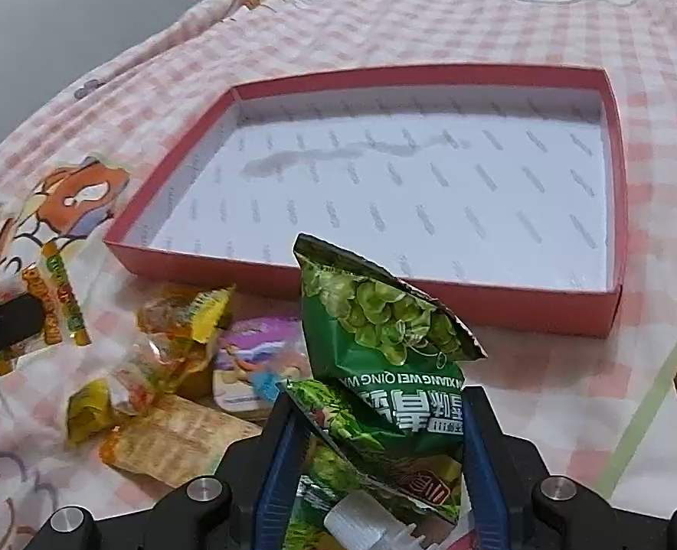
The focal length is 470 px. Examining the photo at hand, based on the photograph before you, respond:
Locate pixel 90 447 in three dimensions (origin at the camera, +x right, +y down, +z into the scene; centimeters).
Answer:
(-13.1, 8.8, 20.9)

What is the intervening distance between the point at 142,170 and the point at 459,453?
0.32 m

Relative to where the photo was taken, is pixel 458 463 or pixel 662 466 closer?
pixel 458 463

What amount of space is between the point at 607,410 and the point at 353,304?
107mm

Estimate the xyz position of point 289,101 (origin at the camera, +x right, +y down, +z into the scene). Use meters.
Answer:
(-0.039, -0.132, 0.342)

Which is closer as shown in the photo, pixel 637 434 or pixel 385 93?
pixel 637 434

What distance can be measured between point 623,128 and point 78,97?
652mm

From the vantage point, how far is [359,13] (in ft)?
1.68

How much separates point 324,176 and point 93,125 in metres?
0.36

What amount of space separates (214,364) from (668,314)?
19.9 centimetres

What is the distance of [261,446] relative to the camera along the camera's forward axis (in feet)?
0.29

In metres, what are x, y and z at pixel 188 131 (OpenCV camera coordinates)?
(-0.111, -0.104, 0.322)

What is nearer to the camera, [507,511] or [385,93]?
[507,511]

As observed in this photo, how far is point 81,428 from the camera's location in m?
0.21

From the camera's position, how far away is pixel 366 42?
436 millimetres

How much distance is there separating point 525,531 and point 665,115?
0.29 m

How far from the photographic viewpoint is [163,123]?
0.43m

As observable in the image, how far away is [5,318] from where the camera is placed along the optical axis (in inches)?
6.33

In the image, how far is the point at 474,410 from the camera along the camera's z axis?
9.9 cm

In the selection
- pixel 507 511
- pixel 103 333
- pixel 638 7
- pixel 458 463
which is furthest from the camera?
pixel 638 7

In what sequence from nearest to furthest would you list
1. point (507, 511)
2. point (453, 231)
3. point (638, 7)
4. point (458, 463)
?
point (507, 511) → point (458, 463) → point (453, 231) → point (638, 7)

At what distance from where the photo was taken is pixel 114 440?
200 mm

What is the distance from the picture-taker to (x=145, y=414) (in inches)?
7.73
